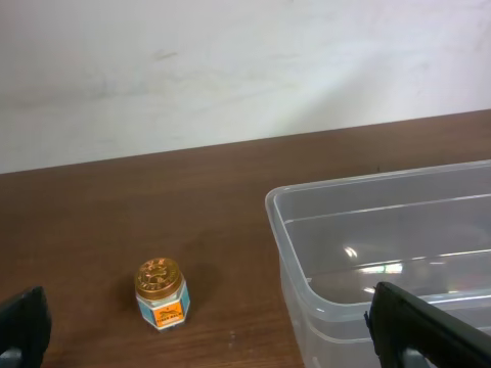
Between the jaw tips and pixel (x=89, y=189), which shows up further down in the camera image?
the jaw tips

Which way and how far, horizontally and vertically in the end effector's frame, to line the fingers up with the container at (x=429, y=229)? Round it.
right 9in, then down 4in

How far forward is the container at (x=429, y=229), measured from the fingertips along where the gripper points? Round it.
roughly 8in

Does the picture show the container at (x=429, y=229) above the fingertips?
yes

